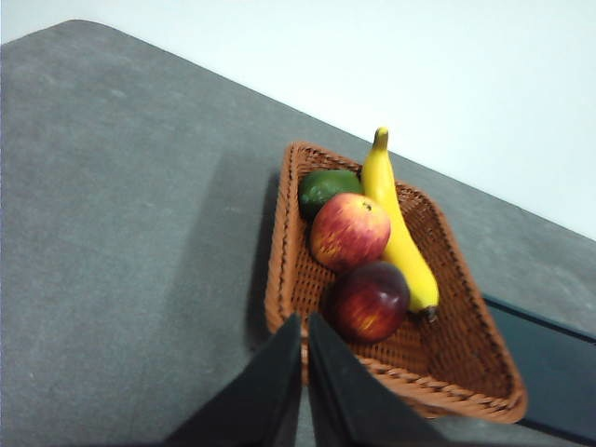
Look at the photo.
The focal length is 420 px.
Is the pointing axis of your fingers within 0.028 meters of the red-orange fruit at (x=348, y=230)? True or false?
False
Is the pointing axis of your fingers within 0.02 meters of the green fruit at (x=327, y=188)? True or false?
False
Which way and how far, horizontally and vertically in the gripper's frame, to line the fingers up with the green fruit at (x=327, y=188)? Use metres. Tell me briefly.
Go 0.021 meters right and 0.043 meters down.
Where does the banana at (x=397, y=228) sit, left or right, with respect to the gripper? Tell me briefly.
I'm going with right.
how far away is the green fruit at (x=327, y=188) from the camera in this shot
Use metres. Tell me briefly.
Roughly 0.420 meters from the viewpoint.
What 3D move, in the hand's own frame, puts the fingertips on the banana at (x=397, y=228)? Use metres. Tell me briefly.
Go 0.092 meters right, 0.082 meters down and 0.293 meters forward.
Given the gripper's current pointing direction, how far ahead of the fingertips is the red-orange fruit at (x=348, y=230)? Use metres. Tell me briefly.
0.232 meters forward.
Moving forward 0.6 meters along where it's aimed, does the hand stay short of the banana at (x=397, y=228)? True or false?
False
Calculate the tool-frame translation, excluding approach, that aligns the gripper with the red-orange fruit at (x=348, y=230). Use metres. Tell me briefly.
Move 0.036 meters right and 0.061 meters down.
